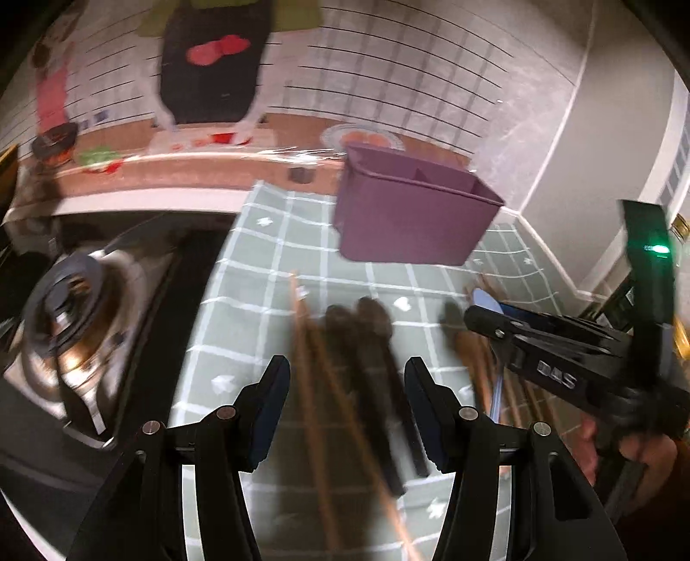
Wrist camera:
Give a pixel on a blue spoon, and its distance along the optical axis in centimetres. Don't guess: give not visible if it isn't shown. (485,299), 19.2 centimetres
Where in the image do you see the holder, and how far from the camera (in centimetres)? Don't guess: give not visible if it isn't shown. (410,225), 26.3 centimetres
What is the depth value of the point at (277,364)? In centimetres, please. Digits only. 11.9
